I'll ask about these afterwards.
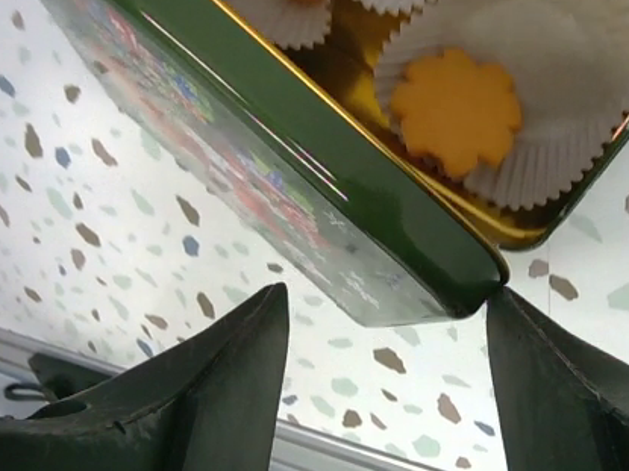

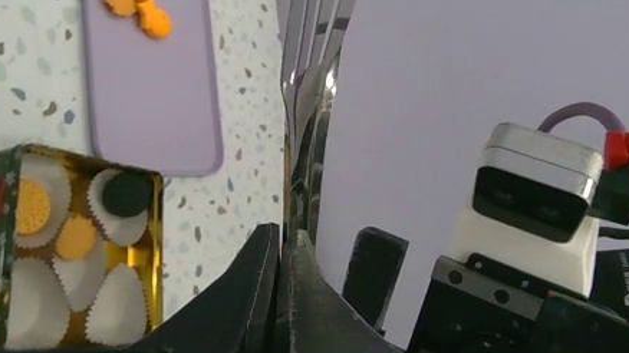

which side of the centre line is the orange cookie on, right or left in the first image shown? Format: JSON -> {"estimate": "right"}
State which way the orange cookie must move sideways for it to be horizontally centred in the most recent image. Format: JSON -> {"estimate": "right"}
